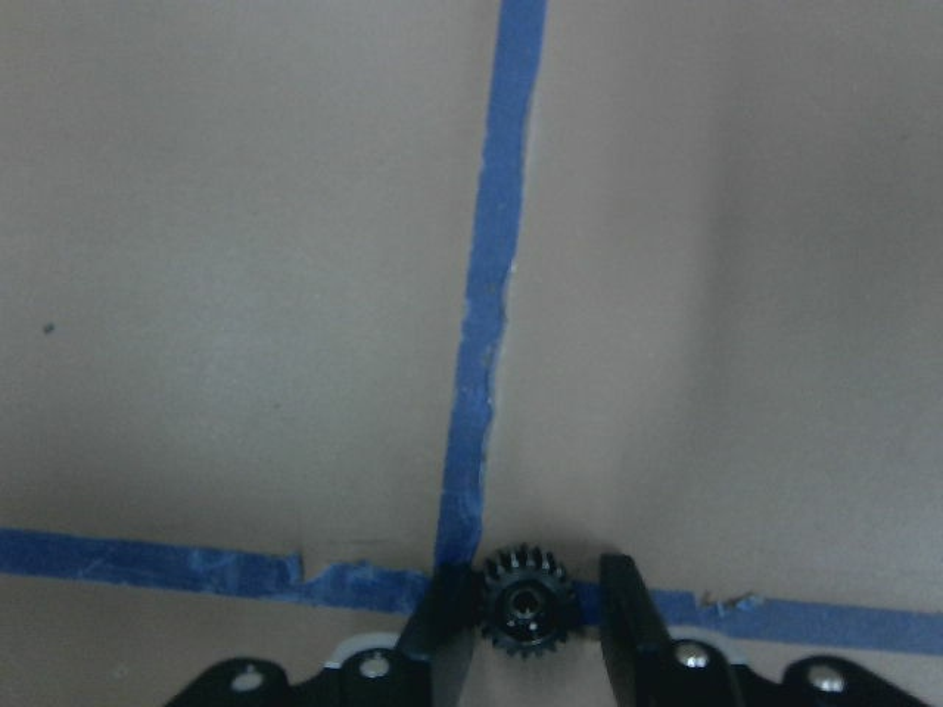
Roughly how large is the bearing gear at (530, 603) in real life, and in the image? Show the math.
True span ≈ 2.2 cm
Edge pixels: (530, 547), (530, 654)
Apparent span = 654 − 547 = 107 px
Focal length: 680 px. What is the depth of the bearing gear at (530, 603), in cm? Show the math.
Depth = focal length × true span / apparent span = 680 × 2.2 / 107 = 14.0 cm
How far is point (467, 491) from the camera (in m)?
0.152
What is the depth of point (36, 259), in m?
0.146
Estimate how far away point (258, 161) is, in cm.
14.8
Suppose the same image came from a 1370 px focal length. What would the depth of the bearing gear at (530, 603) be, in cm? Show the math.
Depth = focal length × true span / apparent span = 1370 × 2.2 / 107 = 28.2 cm
